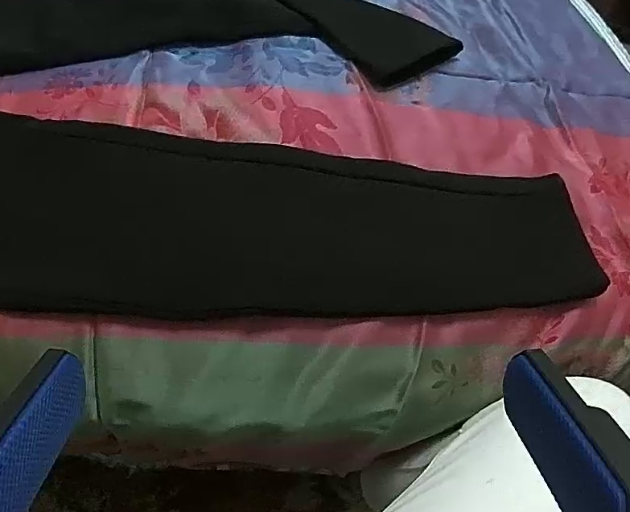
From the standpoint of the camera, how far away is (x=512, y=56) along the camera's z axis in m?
0.523

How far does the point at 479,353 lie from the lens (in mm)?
332

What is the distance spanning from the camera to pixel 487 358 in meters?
0.335

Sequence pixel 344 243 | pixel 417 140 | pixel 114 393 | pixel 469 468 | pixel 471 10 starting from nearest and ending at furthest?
pixel 469 468
pixel 114 393
pixel 344 243
pixel 417 140
pixel 471 10

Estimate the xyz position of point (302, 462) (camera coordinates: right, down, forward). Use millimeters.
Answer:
(-8, 167, 377)

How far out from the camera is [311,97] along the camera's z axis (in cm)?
43.5

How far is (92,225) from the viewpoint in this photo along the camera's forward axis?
31.6 centimetres

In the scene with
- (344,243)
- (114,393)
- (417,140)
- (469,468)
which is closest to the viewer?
(469,468)

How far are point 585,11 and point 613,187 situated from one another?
39.5 centimetres

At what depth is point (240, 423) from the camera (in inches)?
12.39

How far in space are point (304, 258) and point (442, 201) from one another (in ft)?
0.410

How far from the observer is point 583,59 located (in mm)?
555

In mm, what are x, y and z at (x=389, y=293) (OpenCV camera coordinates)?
(49, 25, 321)

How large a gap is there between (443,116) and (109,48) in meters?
0.337

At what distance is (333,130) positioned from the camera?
0.416m

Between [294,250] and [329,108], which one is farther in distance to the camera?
[329,108]

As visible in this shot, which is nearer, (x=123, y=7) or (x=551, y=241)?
(x=551, y=241)

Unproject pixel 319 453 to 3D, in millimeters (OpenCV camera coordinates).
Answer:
(5, 153, 364)

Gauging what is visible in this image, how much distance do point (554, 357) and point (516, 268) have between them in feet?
0.250

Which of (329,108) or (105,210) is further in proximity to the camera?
(329,108)

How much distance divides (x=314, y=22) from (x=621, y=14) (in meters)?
1.709

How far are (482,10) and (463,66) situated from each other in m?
0.140

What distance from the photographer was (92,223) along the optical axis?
12.45 inches
